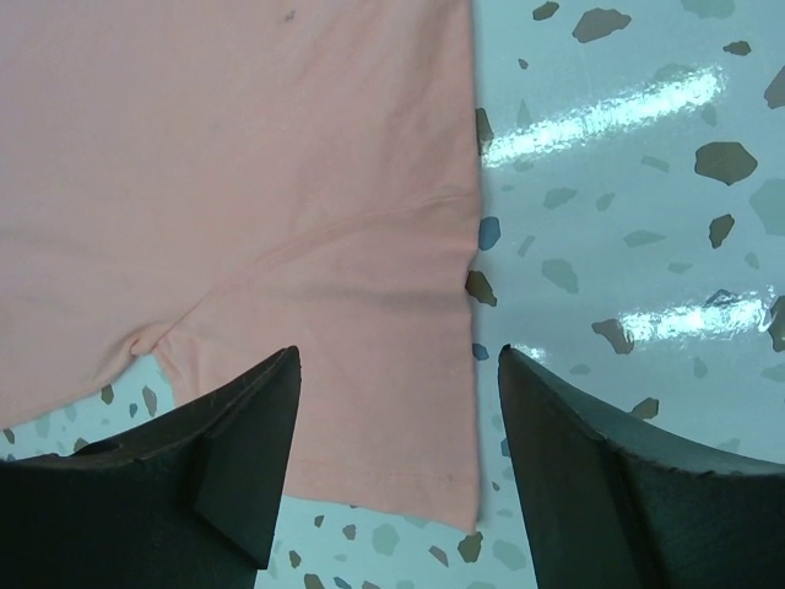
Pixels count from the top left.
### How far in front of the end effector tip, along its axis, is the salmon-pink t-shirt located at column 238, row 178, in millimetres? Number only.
137

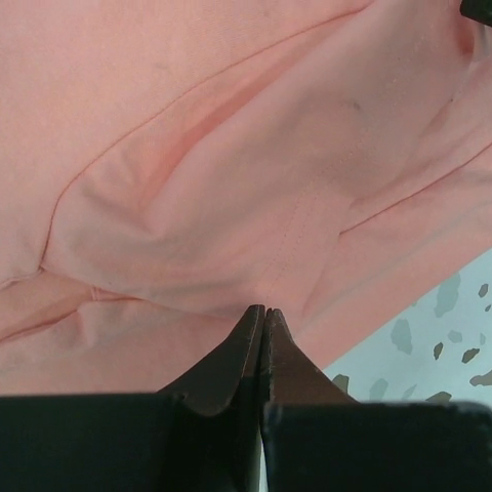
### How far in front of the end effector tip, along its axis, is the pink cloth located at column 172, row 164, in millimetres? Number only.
43

